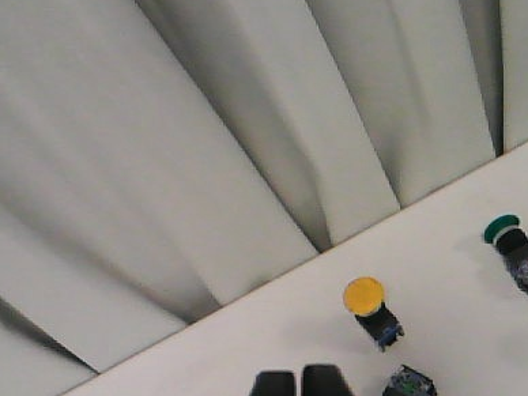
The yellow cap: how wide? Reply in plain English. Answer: 36 millimetres
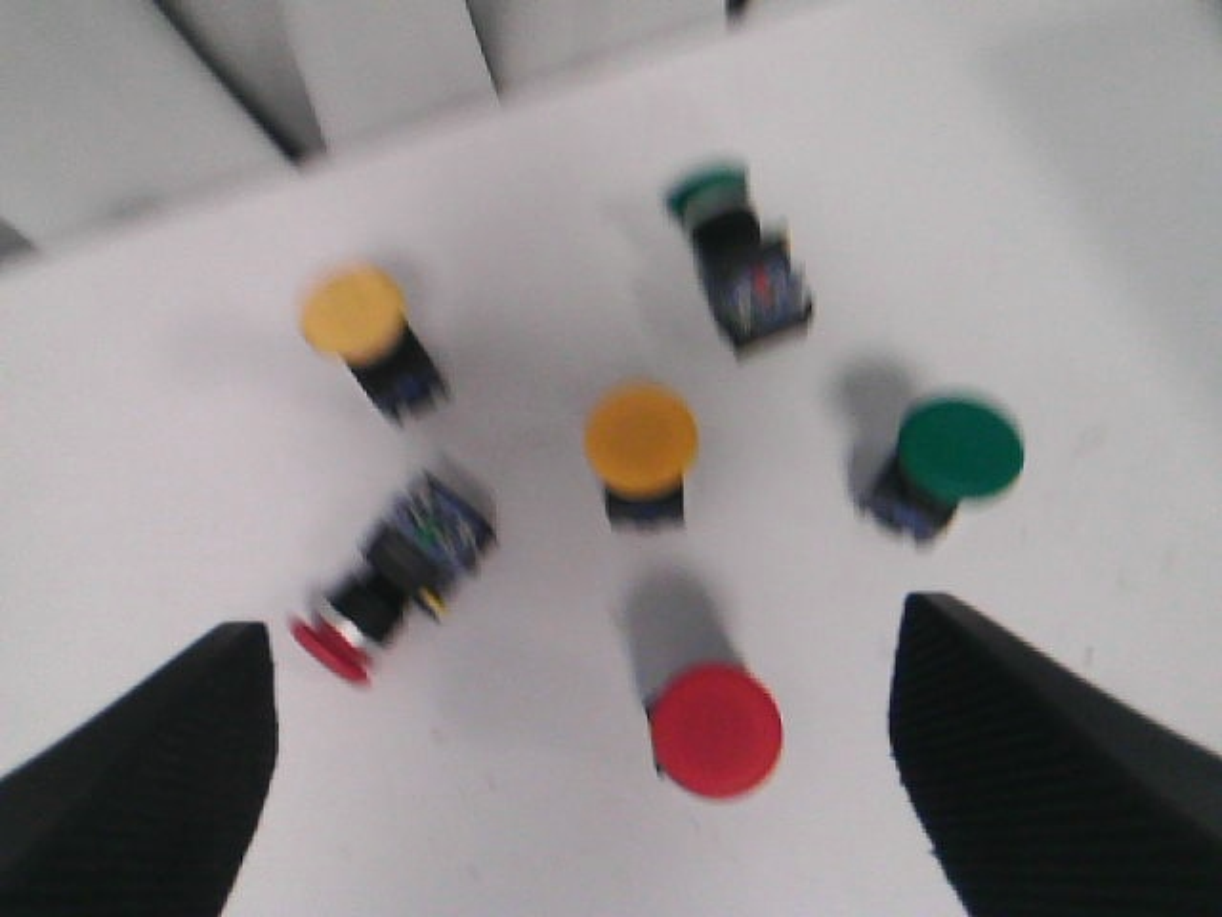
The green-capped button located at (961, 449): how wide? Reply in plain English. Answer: 38 millimetres
